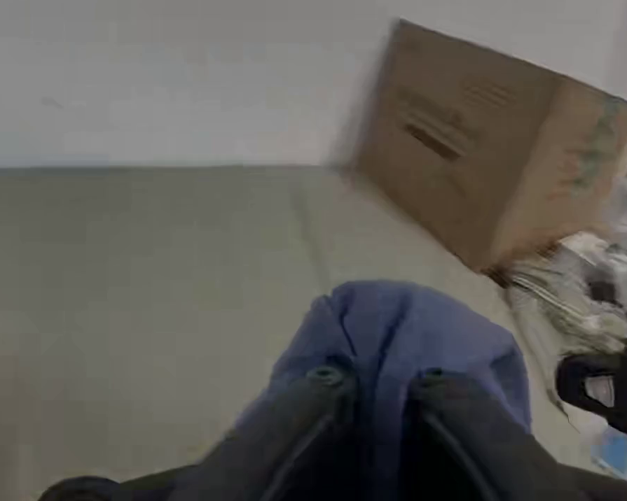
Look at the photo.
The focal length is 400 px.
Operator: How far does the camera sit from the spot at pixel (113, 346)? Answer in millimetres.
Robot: It's 533 millimetres away.
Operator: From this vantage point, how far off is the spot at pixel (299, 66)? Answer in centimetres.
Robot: Its depth is about 99.7 centimetres.
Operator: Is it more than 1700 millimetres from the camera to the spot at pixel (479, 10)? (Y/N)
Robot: N
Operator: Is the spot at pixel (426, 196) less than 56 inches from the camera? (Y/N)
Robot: Y
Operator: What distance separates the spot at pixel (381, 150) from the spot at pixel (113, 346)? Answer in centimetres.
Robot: Looks like 90.6 centimetres.
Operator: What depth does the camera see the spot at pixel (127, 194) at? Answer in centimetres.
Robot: About 86.3 centimetres.
